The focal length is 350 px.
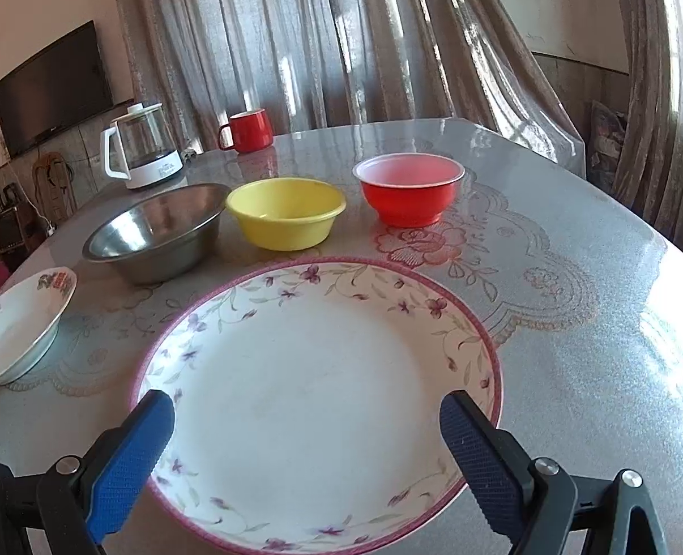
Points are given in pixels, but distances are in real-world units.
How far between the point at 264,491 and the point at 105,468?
0.350 ft

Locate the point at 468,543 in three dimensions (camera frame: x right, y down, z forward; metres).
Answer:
(0.061, 0.117, 0.114)

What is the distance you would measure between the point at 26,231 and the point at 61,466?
2.680 m

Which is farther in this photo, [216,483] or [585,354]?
[585,354]

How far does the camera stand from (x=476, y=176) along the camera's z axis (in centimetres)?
45.9

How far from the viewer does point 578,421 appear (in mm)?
154

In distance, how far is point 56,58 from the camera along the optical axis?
123.8 centimetres

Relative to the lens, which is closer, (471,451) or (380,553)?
(471,451)

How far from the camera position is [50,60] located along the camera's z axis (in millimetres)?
1229

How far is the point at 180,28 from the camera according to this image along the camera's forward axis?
4.414ft

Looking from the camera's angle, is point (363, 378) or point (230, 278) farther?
point (230, 278)

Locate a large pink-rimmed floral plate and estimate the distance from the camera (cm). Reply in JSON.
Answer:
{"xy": [319, 395], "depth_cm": 19.2}

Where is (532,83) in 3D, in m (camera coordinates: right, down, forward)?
(1.062, -1.049, 1.466)

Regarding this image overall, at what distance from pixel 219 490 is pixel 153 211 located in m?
0.333

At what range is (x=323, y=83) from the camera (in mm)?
1641

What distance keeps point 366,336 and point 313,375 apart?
0.046 m

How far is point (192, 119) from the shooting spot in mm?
1682

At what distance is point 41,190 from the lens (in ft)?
5.370
